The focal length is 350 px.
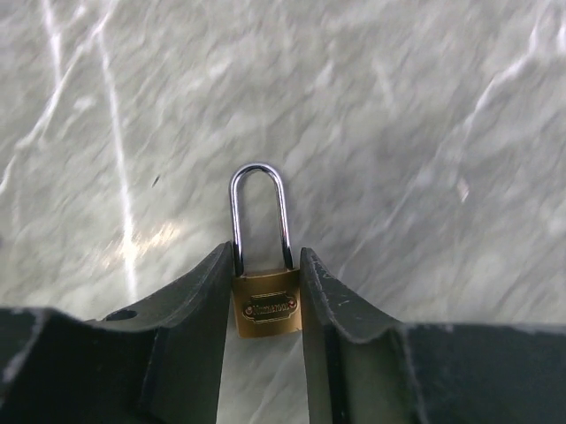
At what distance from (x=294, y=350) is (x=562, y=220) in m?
0.146

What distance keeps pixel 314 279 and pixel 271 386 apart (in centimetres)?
7.8

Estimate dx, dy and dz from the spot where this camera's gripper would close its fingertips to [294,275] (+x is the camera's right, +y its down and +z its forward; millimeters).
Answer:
(12, 9, 1)

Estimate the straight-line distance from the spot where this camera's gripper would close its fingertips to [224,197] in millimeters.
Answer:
32

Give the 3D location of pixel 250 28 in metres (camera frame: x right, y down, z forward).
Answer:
(-0.014, -0.084, 0.155)

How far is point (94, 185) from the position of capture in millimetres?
149

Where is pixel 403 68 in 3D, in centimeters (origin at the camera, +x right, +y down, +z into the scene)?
(5.7, -6.9, 16.2)

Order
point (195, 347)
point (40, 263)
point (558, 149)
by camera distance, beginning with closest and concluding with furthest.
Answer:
1. point (195, 347)
2. point (40, 263)
3. point (558, 149)

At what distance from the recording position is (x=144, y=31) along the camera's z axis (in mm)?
151

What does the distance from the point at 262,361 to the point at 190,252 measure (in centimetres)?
5.9

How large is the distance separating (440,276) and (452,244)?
0.016m

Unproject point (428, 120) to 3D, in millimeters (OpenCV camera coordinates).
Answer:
(69, -44, 163)

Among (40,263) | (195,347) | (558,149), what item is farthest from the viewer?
(558,149)

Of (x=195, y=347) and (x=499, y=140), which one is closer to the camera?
(x=195, y=347)

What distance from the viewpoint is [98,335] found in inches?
1.65

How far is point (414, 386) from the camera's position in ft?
0.108

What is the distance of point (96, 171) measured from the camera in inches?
5.88

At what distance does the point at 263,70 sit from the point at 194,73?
0.101ft

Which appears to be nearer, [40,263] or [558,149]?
[40,263]

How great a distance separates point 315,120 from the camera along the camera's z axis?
15.8 cm

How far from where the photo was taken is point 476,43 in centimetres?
16.5

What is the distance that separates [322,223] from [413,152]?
0.180 ft

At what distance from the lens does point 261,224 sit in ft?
0.511

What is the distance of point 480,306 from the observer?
0.542 feet

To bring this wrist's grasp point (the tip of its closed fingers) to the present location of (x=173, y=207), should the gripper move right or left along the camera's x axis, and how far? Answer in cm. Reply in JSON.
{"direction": "left", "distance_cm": 4.2}

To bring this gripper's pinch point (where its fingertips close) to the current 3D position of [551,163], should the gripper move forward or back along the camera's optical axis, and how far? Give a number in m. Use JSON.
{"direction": "forward", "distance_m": 0.019}
